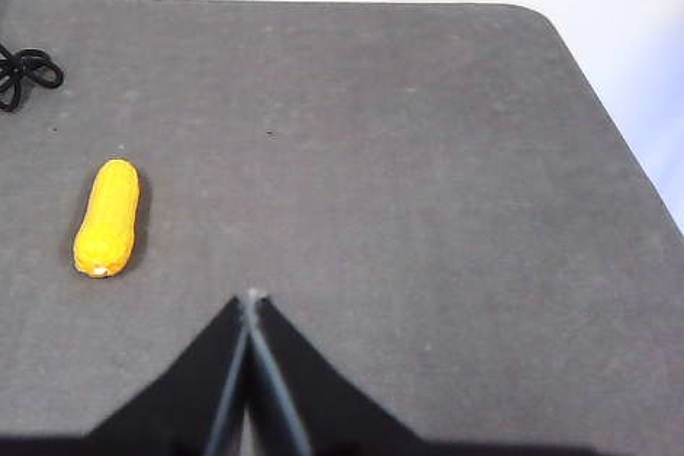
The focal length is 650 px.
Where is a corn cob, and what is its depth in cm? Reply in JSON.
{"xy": [108, 218], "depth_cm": 53.5}
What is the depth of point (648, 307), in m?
0.532
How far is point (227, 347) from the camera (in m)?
0.104
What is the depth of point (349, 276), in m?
0.547
